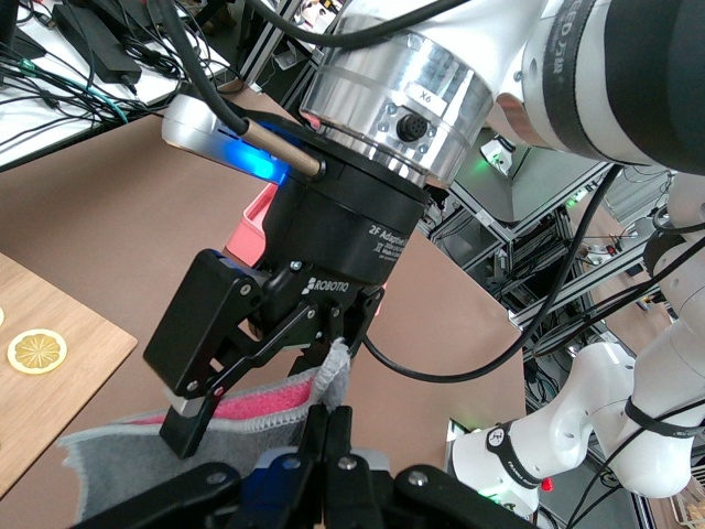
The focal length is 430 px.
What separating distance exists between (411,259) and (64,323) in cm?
95.0

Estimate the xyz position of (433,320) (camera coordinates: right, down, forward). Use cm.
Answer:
(21.9, 14.4, 121.1)

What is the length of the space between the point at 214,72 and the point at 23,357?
35.75 inches

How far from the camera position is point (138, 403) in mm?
590

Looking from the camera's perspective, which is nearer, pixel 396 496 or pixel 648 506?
pixel 396 496

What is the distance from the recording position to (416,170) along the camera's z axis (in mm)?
234

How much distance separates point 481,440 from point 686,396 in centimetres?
46.1

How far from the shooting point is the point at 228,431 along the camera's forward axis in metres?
0.222

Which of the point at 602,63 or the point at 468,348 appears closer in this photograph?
the point at 602,63

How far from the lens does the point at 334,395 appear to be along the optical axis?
18.5 centimetres

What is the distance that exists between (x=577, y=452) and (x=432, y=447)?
11.07 inches

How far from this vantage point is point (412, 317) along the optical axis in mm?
1152

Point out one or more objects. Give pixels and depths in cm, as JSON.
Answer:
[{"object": "cloth", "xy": [237, 413], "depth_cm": 22.4}]

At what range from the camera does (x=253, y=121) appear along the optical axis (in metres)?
0.196

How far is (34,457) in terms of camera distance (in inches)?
19.05

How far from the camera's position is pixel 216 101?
6.80 inches

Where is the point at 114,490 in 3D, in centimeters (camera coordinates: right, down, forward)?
(-14.0, 12.8, 24.5)

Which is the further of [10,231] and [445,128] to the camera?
[10,231]
